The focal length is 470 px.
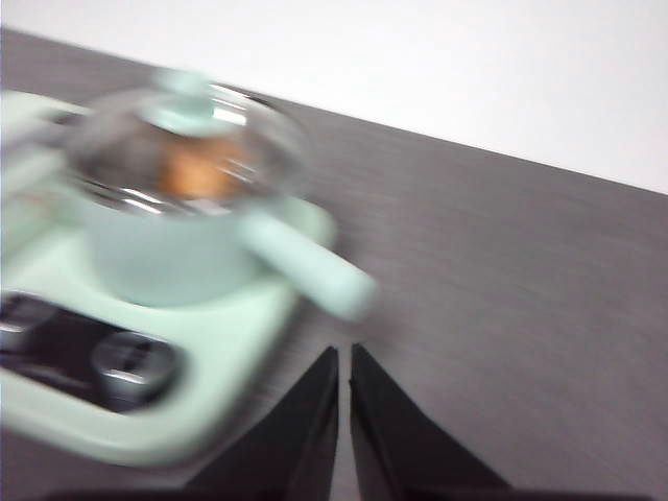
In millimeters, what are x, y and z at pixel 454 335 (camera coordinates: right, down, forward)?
(96, 75, 405)

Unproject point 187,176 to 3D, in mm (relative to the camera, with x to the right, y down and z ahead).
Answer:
(-101, -47, 307)

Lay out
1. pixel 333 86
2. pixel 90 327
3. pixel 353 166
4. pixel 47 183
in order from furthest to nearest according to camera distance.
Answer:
pixel 333 86 → pixel 353 166 → pixel 47 183 → pixel 90 327

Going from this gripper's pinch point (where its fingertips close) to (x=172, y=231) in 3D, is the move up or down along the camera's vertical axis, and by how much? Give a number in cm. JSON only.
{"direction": "up", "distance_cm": 4.0}

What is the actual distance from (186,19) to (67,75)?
0.191 m

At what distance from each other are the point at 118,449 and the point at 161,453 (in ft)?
0.069

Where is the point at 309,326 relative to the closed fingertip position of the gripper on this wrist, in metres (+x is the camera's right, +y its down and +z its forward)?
(-0.028, 0.035, 0.268)

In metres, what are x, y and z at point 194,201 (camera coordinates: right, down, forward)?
(-0.083, -0.026, 0.265)

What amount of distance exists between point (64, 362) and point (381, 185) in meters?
0.396

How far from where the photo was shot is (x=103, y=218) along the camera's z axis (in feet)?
0.889

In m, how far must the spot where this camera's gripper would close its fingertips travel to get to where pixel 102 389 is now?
0.199

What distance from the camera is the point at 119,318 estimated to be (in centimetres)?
30.3

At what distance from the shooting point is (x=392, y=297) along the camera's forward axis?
1.410 feet

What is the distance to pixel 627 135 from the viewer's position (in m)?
0.629

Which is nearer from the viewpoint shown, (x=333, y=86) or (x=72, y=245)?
(x=72, y=245)

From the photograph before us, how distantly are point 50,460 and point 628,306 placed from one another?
49.7 cm

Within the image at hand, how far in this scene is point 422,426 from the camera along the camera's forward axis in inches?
3.23

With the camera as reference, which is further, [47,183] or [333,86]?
[333,86]

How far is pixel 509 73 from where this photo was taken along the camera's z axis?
0.626 metres

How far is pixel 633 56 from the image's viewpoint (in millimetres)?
575

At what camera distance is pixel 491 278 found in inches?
18.48

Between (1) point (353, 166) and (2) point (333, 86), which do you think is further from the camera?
(2) point (333, 86)

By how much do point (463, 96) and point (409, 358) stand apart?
1.406ft

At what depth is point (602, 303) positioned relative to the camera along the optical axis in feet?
1.522

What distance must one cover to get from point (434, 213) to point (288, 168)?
280 mm

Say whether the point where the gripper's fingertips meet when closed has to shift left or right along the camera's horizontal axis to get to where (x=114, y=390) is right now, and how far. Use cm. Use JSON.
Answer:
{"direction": "left", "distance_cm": 12.5}

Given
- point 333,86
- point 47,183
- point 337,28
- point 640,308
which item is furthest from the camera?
point 333,86
